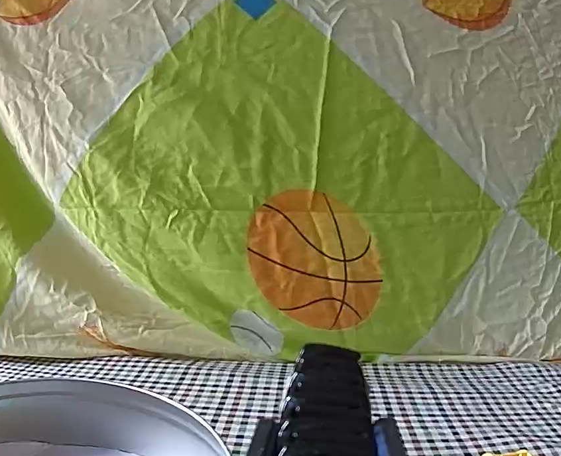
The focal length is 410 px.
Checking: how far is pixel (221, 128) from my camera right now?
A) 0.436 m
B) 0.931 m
A

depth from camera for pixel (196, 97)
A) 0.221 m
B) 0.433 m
B

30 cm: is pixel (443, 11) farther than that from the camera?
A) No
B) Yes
B

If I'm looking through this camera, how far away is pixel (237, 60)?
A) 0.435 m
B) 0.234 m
A

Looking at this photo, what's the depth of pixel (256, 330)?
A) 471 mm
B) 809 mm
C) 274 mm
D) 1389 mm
A

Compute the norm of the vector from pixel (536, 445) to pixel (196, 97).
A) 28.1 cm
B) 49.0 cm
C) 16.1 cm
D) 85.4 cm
B

